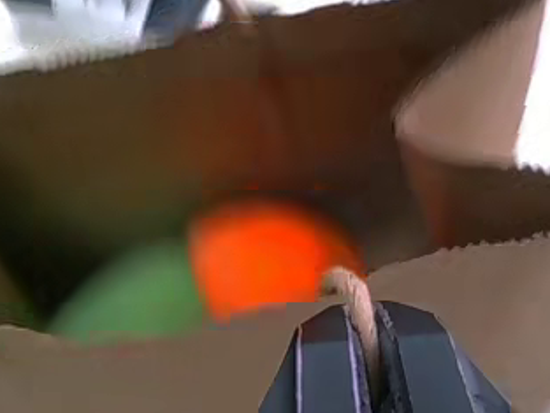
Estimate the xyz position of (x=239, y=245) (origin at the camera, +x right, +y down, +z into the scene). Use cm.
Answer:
(-1.3, 1.4, 25.3)

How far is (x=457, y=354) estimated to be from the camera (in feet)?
0.251

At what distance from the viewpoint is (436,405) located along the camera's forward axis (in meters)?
0.068

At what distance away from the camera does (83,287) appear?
11.07 inches

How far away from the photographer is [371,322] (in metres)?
0.089

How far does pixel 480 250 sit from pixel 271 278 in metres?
0.135

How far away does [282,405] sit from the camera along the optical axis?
0.073 meters

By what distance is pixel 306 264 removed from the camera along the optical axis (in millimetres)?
252

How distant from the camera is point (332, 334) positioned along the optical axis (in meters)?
0.083

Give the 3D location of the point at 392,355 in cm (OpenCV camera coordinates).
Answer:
(1.4, 1.7, 7.8)

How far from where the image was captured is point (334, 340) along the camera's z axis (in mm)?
82

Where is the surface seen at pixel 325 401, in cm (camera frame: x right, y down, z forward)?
(0.5, 2.0, 7.1)

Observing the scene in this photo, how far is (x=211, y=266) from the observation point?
0.822 feet
